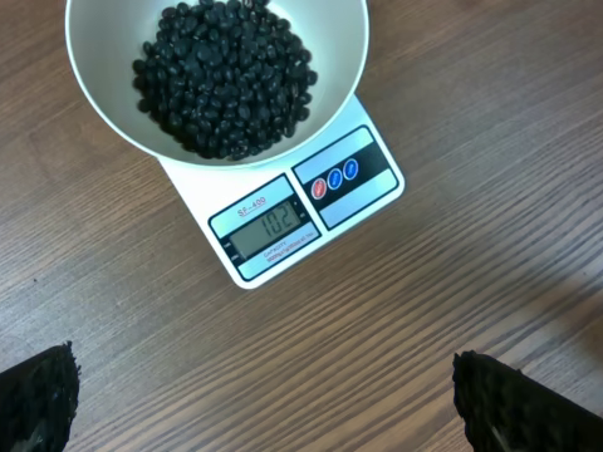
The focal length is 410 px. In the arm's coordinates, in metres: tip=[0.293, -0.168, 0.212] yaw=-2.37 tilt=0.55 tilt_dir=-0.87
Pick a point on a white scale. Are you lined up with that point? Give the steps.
White scale: pixel (273, 209)
Spot straight below the gripper: (261, 296)
Gap right in the picture ≈ 0.007 m
Gap up in the picture ≈ 0.066 m
Picture right, in the arm's axes = (cos(yaw), sin(yaw)) = (cos(-2.37), sin(-2.37)) = (-0.717, -0.697)
Picture up, in the arm's axes = (-sin(yaw), cos(yaw)) = (0.697, -0.717)
Move = gap right · picture right + gap up · picture up = 0.007 · (-0.717, -0.697) + 0.066 · (0.697, -0.717) = (0.041, -0.052) m
Target = tip + move = (0.293, -0.168) + (0.041, -0.052) = (0.334, -0.220) m
Distance to move = √(0.041² + (-0.052)²) = 0.066 m
Lined up (within 0.02 m)? 0.066 ≥ 0.02, so no
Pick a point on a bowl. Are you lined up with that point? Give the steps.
Bowl: pixel (112, 25)
Spot straight below the gripper: (261, 296)
Gap right in the picture ≈ -0.096 m
Gap up in the picture ≈ 0.173 m
Picture right, in the arm's axes = (cos(yaw), sin(yaw)) = (cos(-2.37), sin(-2.37)) = (-0.717, -0.697)
Picture up, in the arm's axes = (-sin(yaw), cos(yaw)) = (0.697, -0.717)
Move = gap right · picture right + gap up · picture up = -0.096 · (-0.717, -0.697) + 0.173 · (0.697, -0.717) = (0.189, -0.057) m
Target = tip + move = (0.293, -0.168) + (0.189, -0.057) = (0.482, -0.225) m
Distance to move = √(0.189² + (-0.057)²) = 0.197 m
Lined up (within 0.02 m)? 0.197 ≥ 0.02, so no
